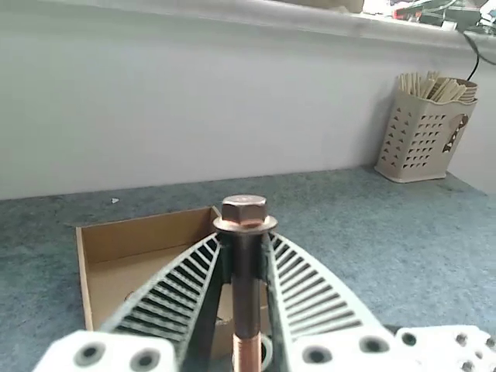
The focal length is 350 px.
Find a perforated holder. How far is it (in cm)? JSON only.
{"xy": [426, 129], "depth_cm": 67.5}
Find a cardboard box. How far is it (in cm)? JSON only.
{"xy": [121, 253], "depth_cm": 39.2}
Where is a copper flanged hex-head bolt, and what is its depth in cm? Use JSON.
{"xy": [245, 221], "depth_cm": 11.9}
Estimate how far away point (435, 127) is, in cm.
68.5
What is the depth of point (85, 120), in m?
0.46
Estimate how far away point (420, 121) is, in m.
0.65
